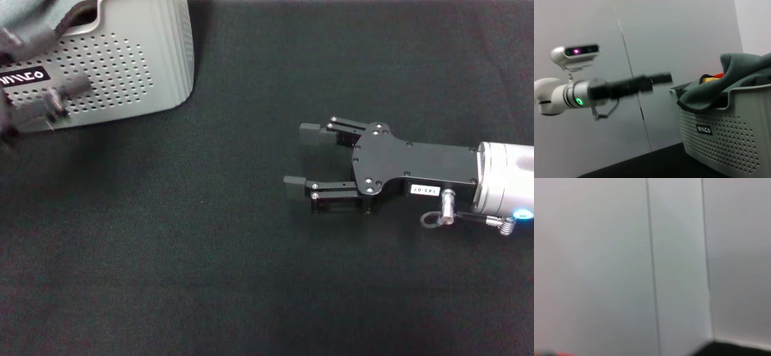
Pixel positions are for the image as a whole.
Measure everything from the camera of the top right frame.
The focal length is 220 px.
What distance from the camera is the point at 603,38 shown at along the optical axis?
27.27 inches

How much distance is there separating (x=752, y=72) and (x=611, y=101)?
1.422 feet

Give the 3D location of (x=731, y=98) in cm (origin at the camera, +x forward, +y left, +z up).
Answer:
(39.3, -13.4, -1.4)

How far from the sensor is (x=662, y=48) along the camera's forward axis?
73.3 cm

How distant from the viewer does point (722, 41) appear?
77.3 cm

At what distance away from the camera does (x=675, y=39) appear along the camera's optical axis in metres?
0.739

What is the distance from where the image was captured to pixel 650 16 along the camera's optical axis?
0.716m

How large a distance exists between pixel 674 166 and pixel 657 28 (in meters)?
0.421

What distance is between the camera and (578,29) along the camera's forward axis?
677 millimetres

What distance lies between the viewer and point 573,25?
673mm

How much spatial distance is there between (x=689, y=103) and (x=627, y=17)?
1.194 ft

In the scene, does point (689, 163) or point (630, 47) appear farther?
point (630, 47)

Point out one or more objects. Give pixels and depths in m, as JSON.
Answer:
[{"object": "towel", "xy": [708, 93], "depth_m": 0.462}, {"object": "storage box", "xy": [726, 141], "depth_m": 0.447}]

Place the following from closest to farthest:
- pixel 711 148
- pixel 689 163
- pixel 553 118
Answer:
1. pixel 711 148
2. pixel 689 163
3. pixel 553 118

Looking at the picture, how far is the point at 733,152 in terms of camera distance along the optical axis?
0.440 metres

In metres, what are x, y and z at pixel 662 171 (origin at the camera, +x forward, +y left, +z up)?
(0.581, -0.020, -0.210)

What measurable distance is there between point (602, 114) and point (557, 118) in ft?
0.430
